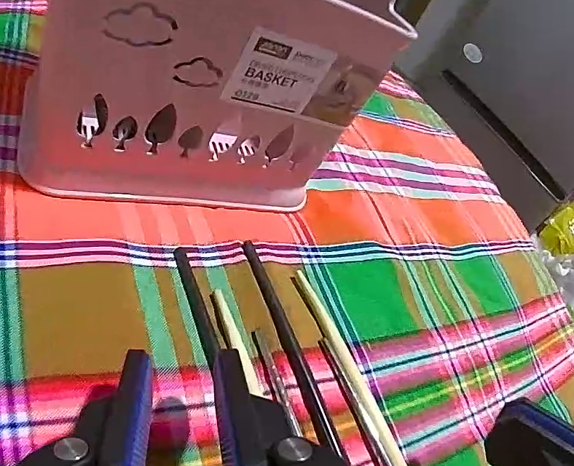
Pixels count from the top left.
**In this picture, how far from the camera is the point at (490, 172)? Round it.**
113 cm

**In this picture, how far from the camera is the point at (388, 33)? Round it.**
17 cm

**In this picture, how far from the camera is the point at (248, 439)? Round it.**
8 cm

